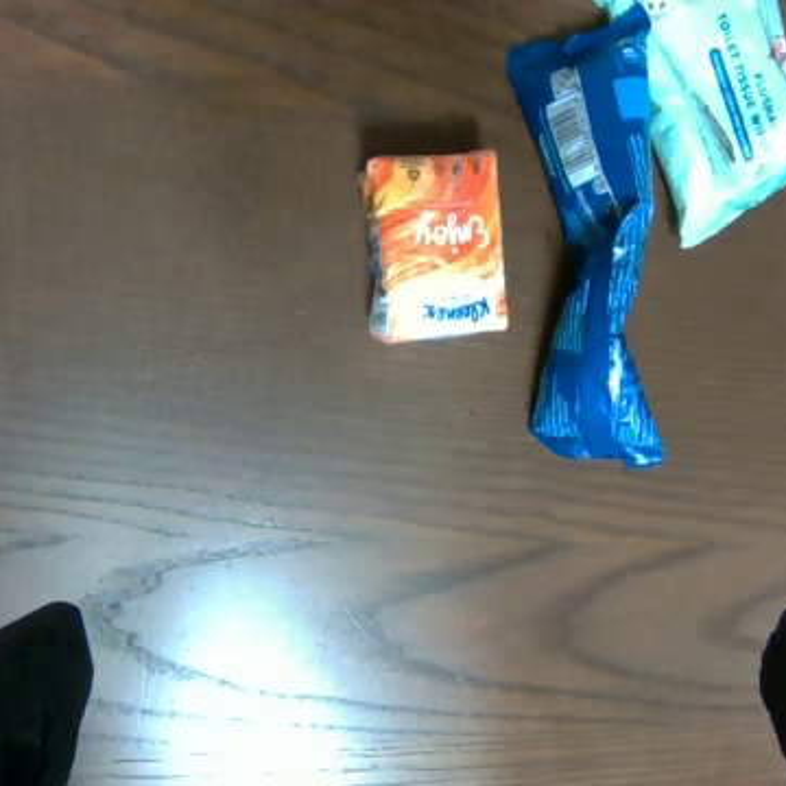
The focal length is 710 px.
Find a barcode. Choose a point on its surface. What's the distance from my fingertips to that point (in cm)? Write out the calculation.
Where the fingertips would meet: at (415, 645), depth ≈ 9.5 cm
Barcode: at (570, 123), depth ≈ 29.0 cm
Forward = object depth − fingertip depth = 29.0 − 9.5 = 19.5 cm
Right of the fingertips ≈ 6.2 cm
Down from the fingertips ≈ -14.5 cm
Distance = √(forward² + right² + down²) = √(19.5² + 6.2² + (-14.5)²) = 25.1 cm
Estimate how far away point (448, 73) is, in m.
0.306
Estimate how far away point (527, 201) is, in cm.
32.2
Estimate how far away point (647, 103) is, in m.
0.283
